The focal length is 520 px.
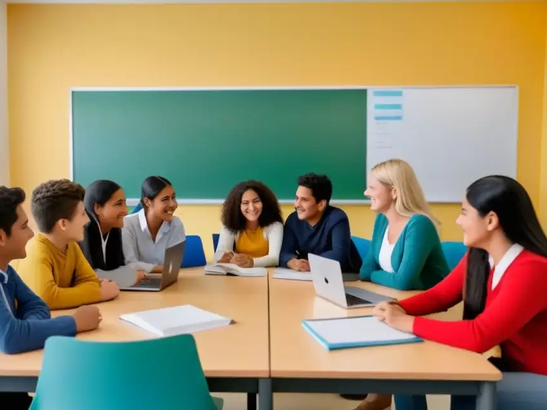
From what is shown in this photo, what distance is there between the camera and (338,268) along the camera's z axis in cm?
193

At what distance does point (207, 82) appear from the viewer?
4.42 m

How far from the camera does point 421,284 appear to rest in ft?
7.93

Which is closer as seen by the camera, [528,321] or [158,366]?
[158,366]

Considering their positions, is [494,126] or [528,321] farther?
[494,126]

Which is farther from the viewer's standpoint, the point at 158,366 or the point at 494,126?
the point at 494,126

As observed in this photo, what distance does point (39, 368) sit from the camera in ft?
4.31

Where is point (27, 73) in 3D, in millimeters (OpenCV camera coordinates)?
(-2119, -1132, 4423)

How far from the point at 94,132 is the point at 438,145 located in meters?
2.94

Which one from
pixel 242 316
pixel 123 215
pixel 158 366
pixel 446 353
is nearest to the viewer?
pixel 158 366

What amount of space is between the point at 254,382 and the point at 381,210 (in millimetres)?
1497

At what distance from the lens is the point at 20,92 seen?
443 cm

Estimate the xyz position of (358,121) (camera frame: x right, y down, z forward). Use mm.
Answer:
(717, -713, 4429)

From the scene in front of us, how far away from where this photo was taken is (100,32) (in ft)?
14.4

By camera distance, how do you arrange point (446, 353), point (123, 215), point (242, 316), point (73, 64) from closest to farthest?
point (446, 353)
point (242, 316)
point (123, 215)
point (73, 64)

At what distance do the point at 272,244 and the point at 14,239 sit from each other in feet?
6.07

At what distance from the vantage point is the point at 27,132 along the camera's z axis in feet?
14.6

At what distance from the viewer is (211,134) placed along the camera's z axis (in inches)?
176

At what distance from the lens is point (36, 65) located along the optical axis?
441 cm

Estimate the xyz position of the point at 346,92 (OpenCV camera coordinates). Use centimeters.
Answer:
(61, -95, 441)

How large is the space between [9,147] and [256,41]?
2323 millimetres

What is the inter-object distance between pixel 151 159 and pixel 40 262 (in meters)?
2.63

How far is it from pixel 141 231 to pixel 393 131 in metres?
2.41
